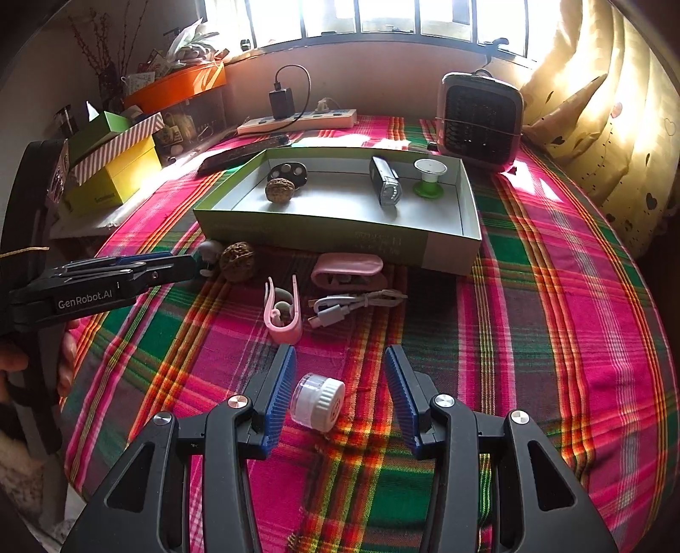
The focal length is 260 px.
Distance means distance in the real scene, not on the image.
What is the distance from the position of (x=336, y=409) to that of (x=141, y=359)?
0.16 meters

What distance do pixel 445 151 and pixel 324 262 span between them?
0.865 ft

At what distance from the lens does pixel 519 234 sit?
0.683 ft

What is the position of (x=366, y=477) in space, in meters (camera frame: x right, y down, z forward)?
(0.014, 0.095, 0.104)

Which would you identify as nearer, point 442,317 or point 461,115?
point 442,317

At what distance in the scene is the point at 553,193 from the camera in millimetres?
264

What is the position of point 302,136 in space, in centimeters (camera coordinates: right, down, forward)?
(-6.5, -27.3, 42.2)

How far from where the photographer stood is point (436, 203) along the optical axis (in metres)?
0.24

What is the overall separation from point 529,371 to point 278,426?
14.9 cm

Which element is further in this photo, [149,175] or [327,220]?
[149,175]

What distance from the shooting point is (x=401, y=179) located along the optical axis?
0.899 feet

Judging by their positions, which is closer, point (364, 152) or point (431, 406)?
point (431, 406)

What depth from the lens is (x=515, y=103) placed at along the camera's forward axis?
0.21 m

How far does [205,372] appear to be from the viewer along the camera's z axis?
0.484ft

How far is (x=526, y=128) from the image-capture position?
14.98 inches

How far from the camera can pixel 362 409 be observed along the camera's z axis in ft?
0.42

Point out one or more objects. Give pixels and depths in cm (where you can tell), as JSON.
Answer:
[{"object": "pink clip", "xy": [283, 315], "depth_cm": 16.2}, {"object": "green-and-white spool", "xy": [429, 179], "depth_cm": 23.4}, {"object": "small white cap", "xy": [318, 402], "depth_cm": 10.8}, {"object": "grey cable", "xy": [337, 313]}, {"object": "pink case", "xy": [347, 268], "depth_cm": 16.4}, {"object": "small heater", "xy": [480, 119], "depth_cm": 24.5}]

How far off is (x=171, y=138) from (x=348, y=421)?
721 millimetres
